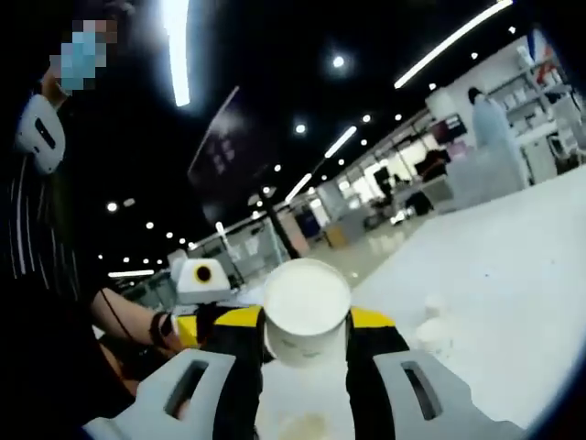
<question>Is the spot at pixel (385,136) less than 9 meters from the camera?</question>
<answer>yes</answer>
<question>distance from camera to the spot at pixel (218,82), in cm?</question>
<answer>171.1 centimeters</answer>
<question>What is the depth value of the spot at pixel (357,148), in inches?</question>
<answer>211.4 inches</answer>
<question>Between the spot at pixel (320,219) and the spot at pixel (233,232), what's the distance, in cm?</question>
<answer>286.6 centimeters</answer>
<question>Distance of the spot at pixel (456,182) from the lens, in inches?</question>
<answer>31.4 inches</answer>
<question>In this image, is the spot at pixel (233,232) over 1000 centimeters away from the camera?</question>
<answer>no</answer>
